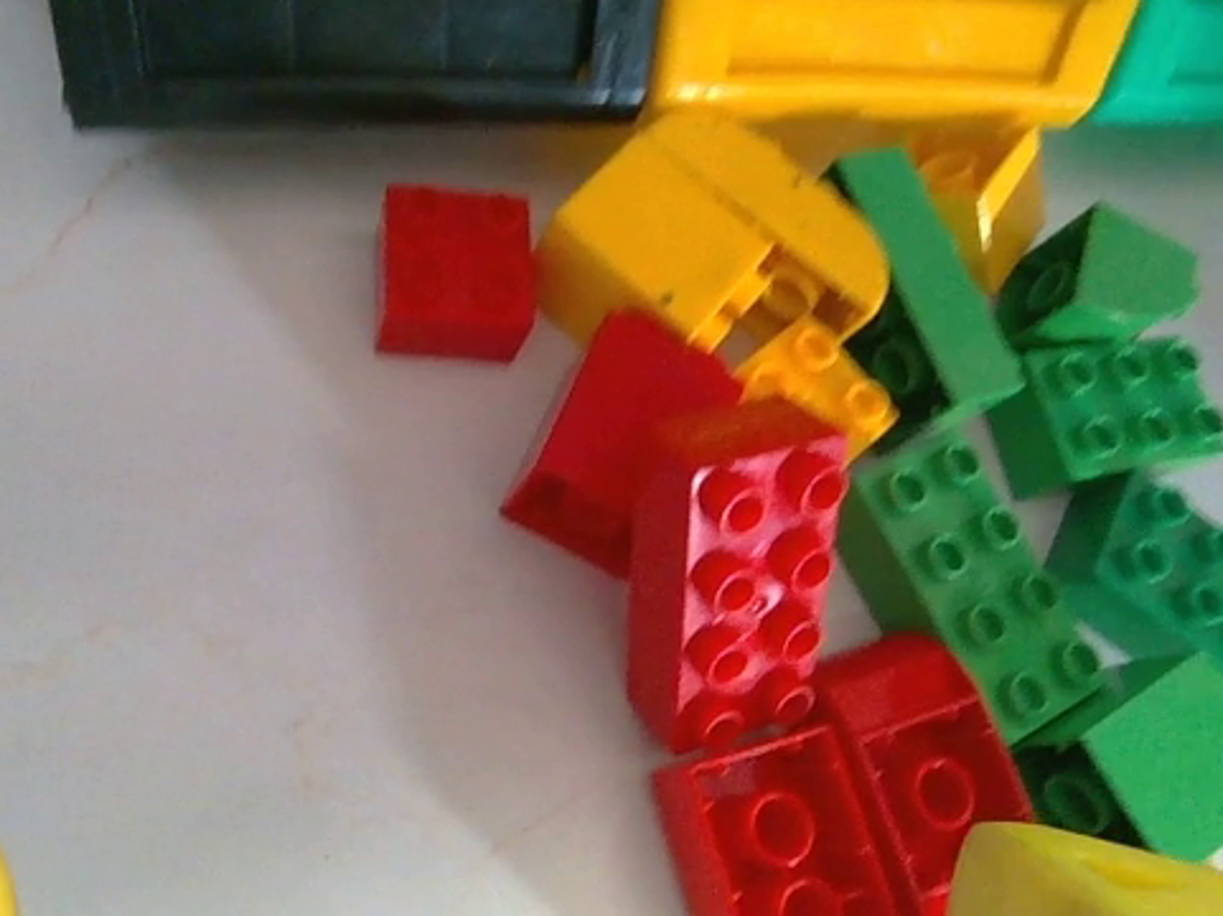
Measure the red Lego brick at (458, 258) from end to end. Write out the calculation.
Actual size ≈ 3.4 cm
Edges: (454, 353), (461, 191)
Size in pixels = √((461 - 454)² + (353 - 191)²) = 162 px
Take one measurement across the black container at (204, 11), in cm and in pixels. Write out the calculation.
Actual size ≈ 11.8 cm
Edges: (52, 12), (657, 12)
Size in pixels = 657 - 52 = 605 px
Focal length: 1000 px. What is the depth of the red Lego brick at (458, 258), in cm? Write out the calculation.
Depth = focal length · actual size / size in pixels = 1000 · 3.4 / 162 = 21.0 cm
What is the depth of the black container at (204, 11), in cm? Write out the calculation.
Depth = focal length · actual size / size in pixels = 1000 · 11.8 / 605 = 19.5 cm
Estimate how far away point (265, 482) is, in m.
0.207
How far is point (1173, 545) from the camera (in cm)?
22.6
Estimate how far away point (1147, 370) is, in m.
0.234
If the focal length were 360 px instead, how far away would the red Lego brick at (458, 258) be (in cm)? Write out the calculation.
Depth = focal length · actual size / size in pixels = 360 · 3.4 / 162 = 7.6 cm
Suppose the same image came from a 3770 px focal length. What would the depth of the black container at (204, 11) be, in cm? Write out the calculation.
Depth = focal length · actual size / size in pixels = 3770 · 11.8 / 605 = 73.5 cm
